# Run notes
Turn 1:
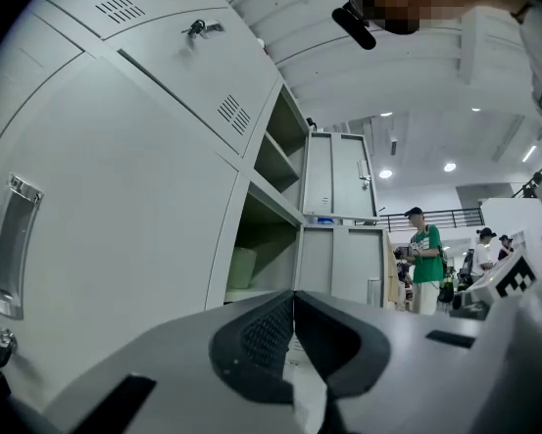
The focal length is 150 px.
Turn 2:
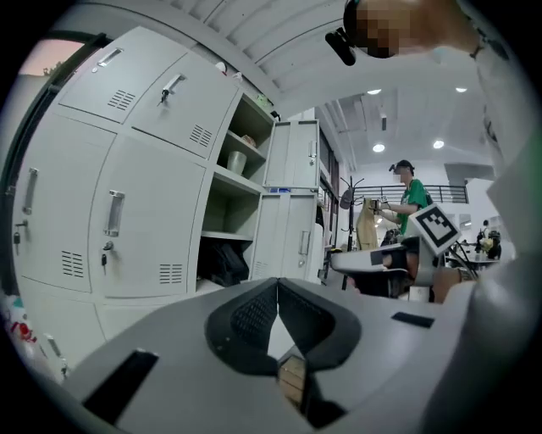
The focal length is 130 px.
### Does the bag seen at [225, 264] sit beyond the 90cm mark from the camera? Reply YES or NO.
NO

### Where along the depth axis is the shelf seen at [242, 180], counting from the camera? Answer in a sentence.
The camera is 50.5cm from the shelf seen at [242, 180].

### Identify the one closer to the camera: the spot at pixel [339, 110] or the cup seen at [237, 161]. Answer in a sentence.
That would be the cup seen at [237, 161].

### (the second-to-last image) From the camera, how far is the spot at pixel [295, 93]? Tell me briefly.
132.5cm or so.

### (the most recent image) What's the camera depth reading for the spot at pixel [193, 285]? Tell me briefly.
35.1cm from the camera.

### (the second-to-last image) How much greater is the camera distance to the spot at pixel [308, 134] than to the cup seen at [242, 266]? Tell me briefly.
Something like 25.7cm.

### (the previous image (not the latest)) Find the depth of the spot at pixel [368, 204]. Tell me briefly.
44.4cm or so.

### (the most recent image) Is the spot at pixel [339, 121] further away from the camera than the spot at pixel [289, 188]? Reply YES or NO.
YES

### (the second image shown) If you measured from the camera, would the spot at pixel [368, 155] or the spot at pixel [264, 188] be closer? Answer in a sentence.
I'd say the spot at pixel [264, 188].

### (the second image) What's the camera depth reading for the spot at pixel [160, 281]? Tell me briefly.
27.4cm from the camera.

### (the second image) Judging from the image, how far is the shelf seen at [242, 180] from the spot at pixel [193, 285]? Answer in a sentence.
I get 42.4cm.

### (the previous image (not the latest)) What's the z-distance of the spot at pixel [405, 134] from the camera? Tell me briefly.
About 312.7cm.

